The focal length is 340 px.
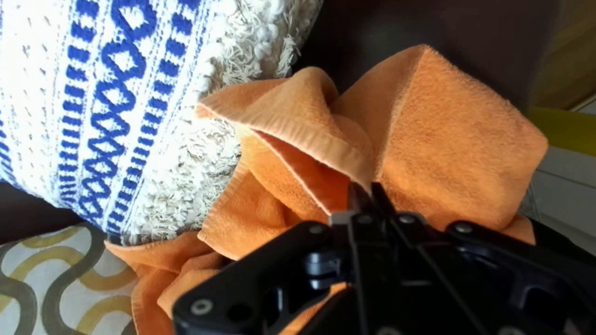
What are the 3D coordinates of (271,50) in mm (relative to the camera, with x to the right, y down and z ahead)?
(-28, -111, 319)

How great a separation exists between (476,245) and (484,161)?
0.768ft

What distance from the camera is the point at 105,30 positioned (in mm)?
296

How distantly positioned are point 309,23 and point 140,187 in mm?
295

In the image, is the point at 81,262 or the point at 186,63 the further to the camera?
the point at 81,262

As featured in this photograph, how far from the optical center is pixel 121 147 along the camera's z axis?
39.7 cm

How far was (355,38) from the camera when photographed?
35.5 centimetres

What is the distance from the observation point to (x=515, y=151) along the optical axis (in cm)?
31.4

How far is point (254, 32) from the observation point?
308 millimetres

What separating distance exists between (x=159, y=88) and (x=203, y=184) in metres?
0.148

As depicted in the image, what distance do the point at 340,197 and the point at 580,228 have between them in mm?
1015

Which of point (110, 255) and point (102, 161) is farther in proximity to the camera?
point (110, 255)

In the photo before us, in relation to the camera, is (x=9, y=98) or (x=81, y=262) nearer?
(x=9, y=98)

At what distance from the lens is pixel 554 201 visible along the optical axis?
100.6 cm

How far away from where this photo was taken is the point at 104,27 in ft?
0.967

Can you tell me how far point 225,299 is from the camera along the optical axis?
8.7 cm

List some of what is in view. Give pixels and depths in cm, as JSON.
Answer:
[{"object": "blue-white pillow", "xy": [116, 107], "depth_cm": 35.1}]

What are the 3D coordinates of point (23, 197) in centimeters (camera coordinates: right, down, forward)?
(-44.8, 4.7, 55.2)
